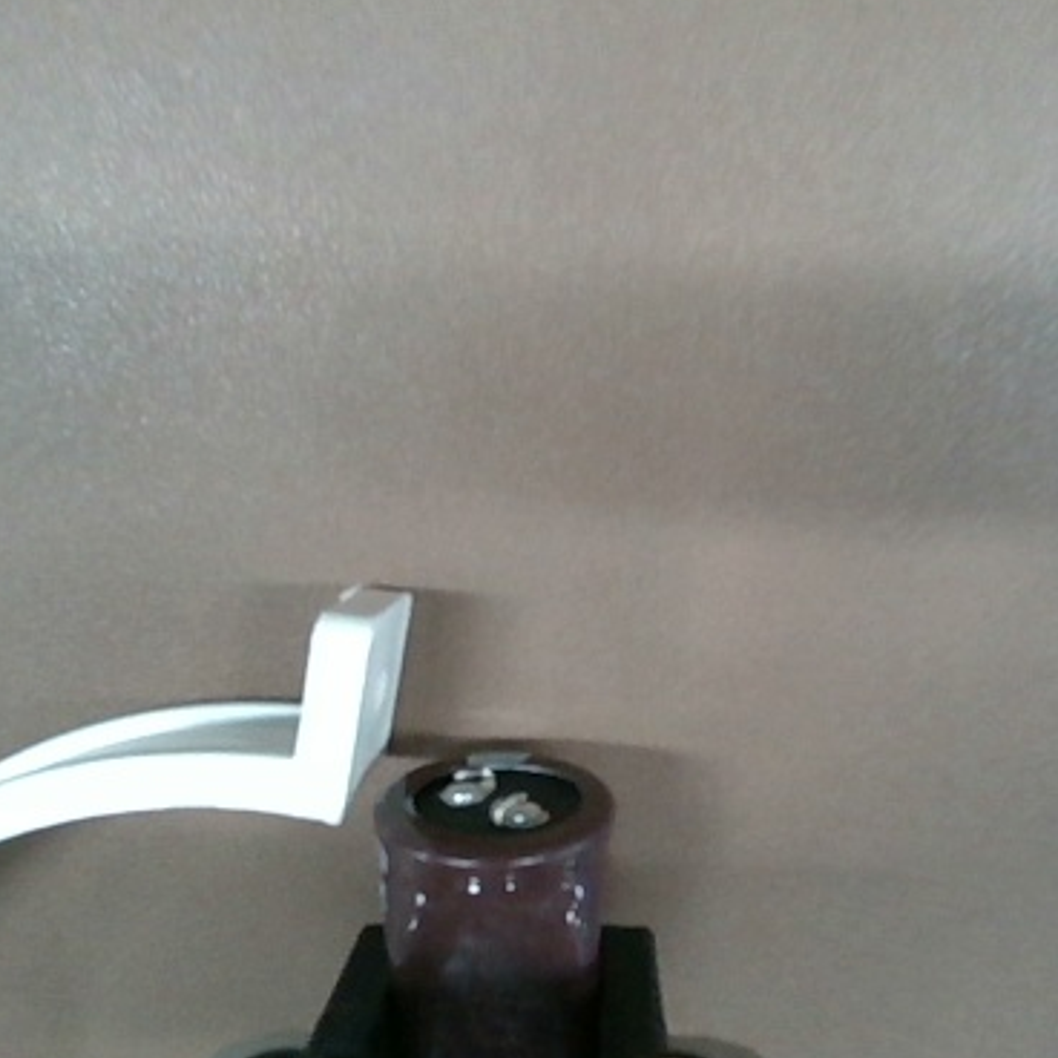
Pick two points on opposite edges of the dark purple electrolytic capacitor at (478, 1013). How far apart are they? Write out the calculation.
Physical size ≈ 2.3 cm
Opposite edges: (403, 1013), (590, 1013)
Size in the image = 590 − 403 = 187 px
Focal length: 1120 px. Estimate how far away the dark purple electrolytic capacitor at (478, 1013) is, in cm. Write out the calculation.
Depth = focal length × physical size ÷ size in the image = 1120 × 2.3 ÷ 187 = 13.8 cm
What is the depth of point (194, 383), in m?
0.147
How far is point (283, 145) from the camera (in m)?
0.139
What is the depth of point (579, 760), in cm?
15.9
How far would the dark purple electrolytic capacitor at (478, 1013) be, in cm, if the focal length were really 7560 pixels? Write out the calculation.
Depth = focal length × physical size ÷ size in the image = 7560 × 2.3 ÷ 187 = 93.0 cm
